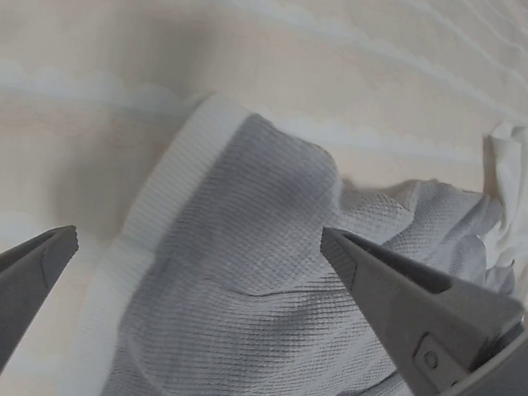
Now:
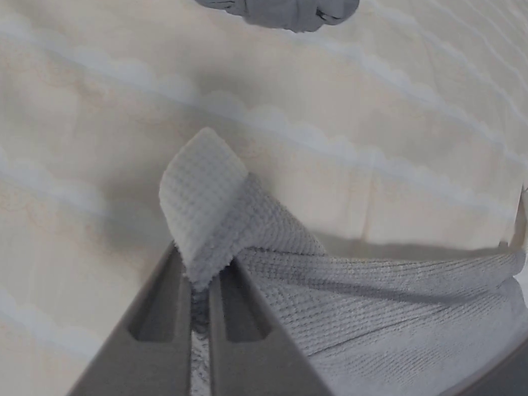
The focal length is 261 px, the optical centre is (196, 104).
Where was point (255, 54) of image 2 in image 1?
[88, 16]
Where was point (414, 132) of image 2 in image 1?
[318, 78]
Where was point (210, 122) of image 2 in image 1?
[35, 104]
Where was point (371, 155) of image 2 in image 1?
[252, 113]
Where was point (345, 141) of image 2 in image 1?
[210, 102]
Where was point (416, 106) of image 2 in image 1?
[321, 46]
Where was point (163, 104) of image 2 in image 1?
out of view
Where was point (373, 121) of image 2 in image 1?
[254, 72]
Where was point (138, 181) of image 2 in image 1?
out of view
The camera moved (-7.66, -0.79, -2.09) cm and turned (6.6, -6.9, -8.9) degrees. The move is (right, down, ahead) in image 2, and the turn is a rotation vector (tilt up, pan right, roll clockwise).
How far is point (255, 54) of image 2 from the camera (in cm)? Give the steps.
Same point in image 1: (88, 16)
Lens distortion: too large to triangulate
Depth ≈ 17.0 cm
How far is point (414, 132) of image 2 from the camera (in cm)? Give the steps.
Same point in image 1: (318, 78)
Lens distortion: too large to triangulate
Depth ≈ 17.3 cm
